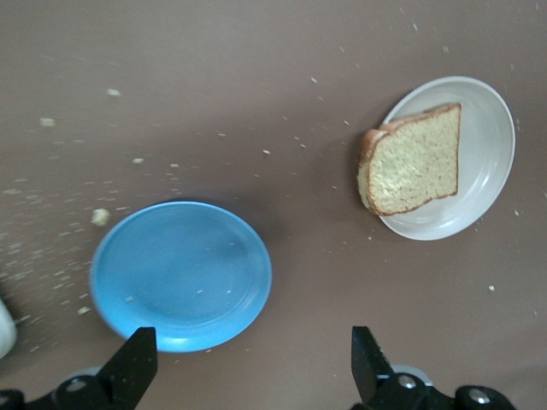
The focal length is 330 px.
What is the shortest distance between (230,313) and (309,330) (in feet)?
0.408

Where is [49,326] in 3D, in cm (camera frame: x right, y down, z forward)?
(-27.0, 14.0, 39.0)

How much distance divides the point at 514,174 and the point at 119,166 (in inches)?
19.90

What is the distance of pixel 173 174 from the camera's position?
0.360 m

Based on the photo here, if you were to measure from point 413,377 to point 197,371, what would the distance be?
1.383 feet

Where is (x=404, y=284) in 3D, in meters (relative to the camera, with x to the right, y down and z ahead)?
(0.186, 0.110, 0.478)

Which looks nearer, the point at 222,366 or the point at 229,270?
the point at 229,270

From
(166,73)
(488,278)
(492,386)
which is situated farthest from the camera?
(492,386)

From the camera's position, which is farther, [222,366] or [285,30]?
[222,366]

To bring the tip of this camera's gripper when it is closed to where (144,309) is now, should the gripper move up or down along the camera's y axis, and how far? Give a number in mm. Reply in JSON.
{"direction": "down", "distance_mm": 61}

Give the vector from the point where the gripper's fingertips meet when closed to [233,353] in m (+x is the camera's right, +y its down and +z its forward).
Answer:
(-0.049, 0.139, 0.294)

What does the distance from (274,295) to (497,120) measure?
35.3cm

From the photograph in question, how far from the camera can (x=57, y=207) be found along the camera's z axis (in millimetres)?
347

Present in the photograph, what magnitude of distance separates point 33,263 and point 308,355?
0.374 m

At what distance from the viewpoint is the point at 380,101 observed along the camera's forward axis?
0.379 metres

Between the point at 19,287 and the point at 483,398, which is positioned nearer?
the point at 483,398

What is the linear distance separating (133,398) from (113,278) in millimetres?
277

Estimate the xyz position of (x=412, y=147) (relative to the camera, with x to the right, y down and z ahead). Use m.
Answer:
(0.150, -0.068, 0.363)

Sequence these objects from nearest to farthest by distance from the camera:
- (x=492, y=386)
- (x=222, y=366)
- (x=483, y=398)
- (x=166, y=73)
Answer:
(x=483, y=398)
(x=166, y=73)
(x=222, y=366)
(x=492, y=386)

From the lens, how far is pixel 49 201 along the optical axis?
0.343 metres

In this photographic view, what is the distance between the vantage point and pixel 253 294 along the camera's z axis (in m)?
0.414

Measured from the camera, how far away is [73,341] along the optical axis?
0.403 meters

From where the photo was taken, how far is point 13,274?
361mm

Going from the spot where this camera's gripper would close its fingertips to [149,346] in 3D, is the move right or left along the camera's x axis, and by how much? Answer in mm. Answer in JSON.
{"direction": "left", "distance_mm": 45}

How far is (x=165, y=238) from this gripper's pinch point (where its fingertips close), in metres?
0.242

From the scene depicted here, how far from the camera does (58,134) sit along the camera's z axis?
324 millimetres

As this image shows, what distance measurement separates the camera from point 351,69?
361 millimetres
